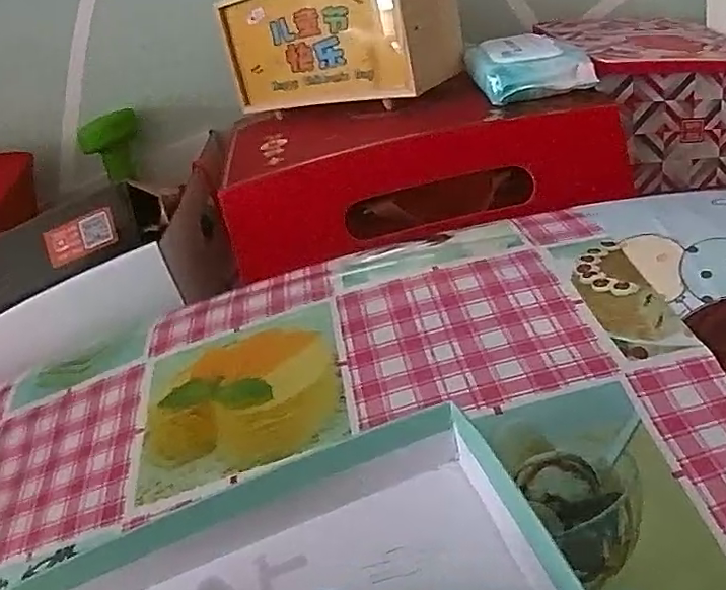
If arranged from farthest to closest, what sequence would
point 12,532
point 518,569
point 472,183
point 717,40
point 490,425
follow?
point 717,40, point 472,183, point 12,532, point 490,425, point 518,569

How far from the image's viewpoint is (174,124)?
2.254 ft

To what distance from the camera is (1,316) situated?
441 mm

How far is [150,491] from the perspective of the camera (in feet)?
0.902

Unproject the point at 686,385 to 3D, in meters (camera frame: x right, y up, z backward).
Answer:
(0.141, -0.034, -0.246)

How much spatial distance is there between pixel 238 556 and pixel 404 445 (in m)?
0.079

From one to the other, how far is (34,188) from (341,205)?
17.82 inches

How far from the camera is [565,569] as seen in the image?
6.27 inches

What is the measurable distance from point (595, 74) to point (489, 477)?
39.6 centimetres

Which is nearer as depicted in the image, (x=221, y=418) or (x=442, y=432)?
(x=442, y=432)

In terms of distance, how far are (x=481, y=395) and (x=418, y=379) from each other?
3.3 centimetres

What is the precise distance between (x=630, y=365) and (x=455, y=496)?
4.17 inches

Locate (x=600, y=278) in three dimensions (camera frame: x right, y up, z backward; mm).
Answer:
(127, 13, -325)

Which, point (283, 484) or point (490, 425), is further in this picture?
point (490, 425)

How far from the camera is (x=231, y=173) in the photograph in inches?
19.74

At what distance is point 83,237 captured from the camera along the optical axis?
445 millimetres

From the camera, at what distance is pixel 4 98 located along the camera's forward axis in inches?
25.03

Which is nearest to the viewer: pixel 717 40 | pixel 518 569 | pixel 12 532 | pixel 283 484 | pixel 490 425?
pixel 518 569

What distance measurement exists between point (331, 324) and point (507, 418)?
4.80 inches

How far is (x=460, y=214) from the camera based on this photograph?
1.579 ft

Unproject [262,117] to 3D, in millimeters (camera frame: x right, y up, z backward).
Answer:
(-109, 193, -640)

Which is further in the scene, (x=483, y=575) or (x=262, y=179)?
(x=262, y=179)

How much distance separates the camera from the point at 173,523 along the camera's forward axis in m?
0.220
